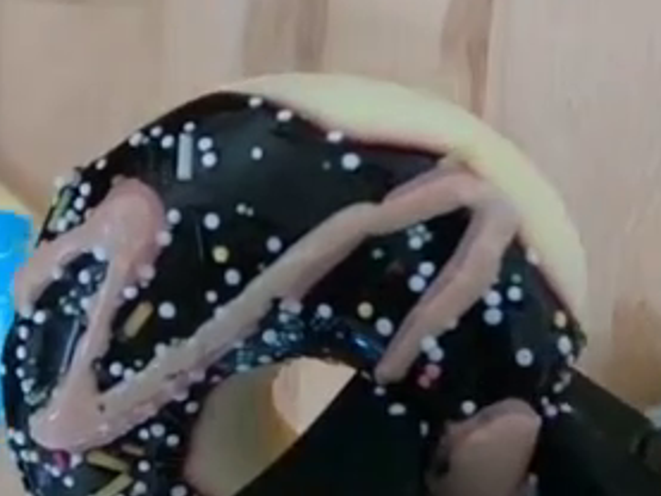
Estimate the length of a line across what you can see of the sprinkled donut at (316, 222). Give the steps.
Actual span ≈ 7.2 cm
Edges: (6, 359), (560, 205)
Span in pixels = √((560 − 6)² + (359 − 205)²) = 575 px
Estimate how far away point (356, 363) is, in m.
0.085
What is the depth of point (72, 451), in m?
0.095
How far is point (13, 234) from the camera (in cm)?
21.0
